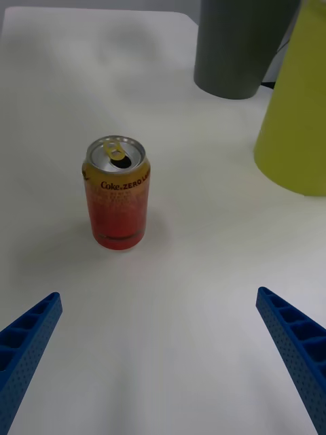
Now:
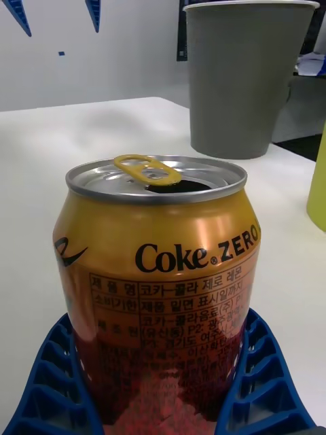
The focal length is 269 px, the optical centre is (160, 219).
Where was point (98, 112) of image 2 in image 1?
[119, 22]
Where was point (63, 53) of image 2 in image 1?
out of view
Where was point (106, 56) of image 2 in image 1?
out of view
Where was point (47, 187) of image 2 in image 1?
[68, 93]
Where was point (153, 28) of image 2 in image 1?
out of view
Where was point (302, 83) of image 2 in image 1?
out of view
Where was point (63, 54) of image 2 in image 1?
out of view
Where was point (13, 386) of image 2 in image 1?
[47, 204]
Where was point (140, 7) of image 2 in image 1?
out of view
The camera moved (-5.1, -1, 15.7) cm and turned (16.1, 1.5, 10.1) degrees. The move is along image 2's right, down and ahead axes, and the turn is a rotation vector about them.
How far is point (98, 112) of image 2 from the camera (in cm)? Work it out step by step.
Match in image 1: (119, 22)
Lens distortion: too large to triangulate
Depth by eye ≈ 84.2 cm
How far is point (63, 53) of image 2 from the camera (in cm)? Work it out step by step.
Match in image 1: out of view, so can't triangulate
Depth by eye ≈ 146.6 cm
